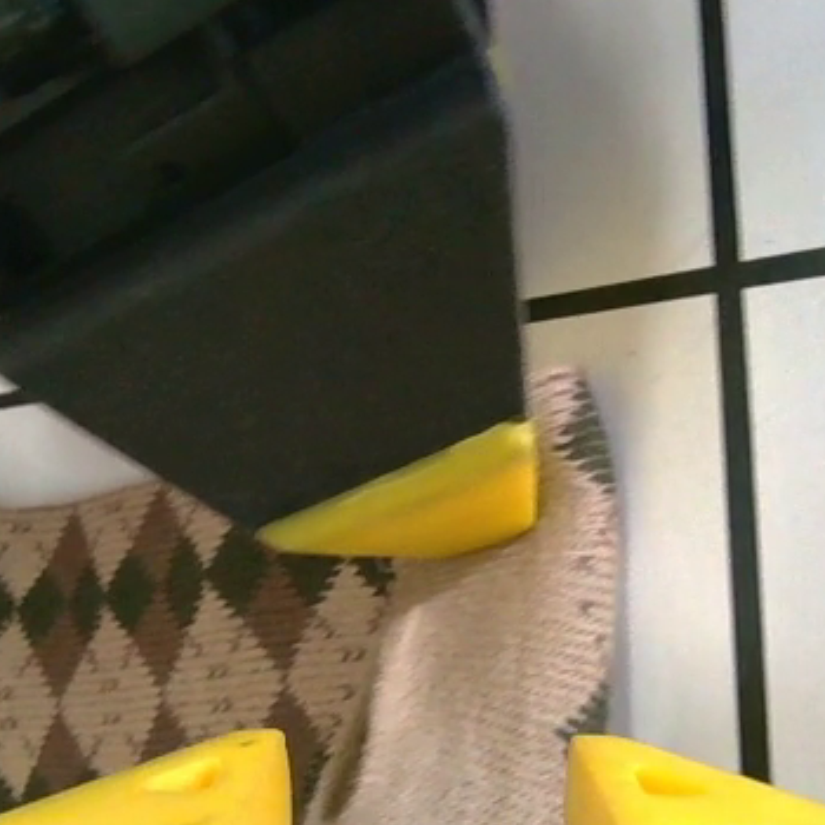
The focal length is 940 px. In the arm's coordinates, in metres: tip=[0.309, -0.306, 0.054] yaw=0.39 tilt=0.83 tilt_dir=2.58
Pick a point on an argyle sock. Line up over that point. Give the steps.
Argyle sock: pixel (17, 604)
Going straight down, the gripper lands at: (586, 737)
Gap right in the image: about -0.122 m
Gap up in the image: about 0.018 m
Image right, in the arm's axes = (cos(yaw), sin(yaw)) = (cos(0.39), sin(0.39)) = (0.925, 0.380)
Image up, in the arm's axes = (-sin(yaw), cos(yaw)) = (-0.380, 0.925)
Move = gap right * image right + gap up * image up = -0.122 * (0.925, 0.380) + 0.018 * (-0.380, 0.925) = (-0.120, -0.030) m
Target = tip + move = (0.309, -0.306) + (-0.120, -0.030) = (0.189, -0.336) m
Length of the move = sqrt((-0.120)^2 + (-0.030)^2) = 0.124 m
Lined up before moving (within 0.02 m)? 0.124 >= 0.02, so no
